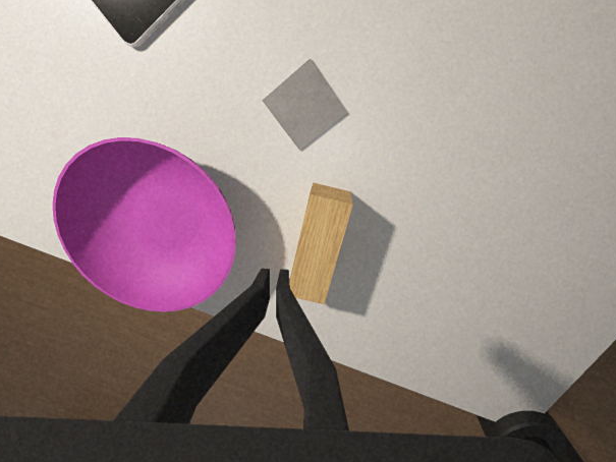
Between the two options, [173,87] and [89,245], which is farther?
[89,245]

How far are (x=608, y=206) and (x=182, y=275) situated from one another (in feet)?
1.477

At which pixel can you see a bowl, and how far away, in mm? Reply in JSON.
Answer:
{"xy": [144, 224], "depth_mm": 366}

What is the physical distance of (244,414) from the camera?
168.5 cm

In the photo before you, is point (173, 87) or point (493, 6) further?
point (173, 87)

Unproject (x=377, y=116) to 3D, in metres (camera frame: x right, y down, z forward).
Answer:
(0.066, -0.109, 0.312)

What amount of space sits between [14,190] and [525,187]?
0.542 meters

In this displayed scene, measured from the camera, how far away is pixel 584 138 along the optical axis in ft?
1.000

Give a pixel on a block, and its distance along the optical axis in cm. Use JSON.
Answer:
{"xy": [320, 242], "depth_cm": 31.0}

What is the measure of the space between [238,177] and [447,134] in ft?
0.690

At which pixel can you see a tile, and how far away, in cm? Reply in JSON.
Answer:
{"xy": [304, 105], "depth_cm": 31.1}

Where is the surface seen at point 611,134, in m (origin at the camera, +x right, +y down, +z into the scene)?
(0.281, -0.089, 0.302)

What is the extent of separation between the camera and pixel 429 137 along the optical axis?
1.035 feet

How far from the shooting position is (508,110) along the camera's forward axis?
0.302 m

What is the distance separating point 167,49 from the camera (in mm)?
306

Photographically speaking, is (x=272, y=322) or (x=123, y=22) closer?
(x=123, y=22)

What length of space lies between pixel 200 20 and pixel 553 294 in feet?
1.495

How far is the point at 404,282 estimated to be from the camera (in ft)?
1.219

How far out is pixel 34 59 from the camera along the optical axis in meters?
0.319

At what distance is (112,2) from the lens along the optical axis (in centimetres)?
28.9
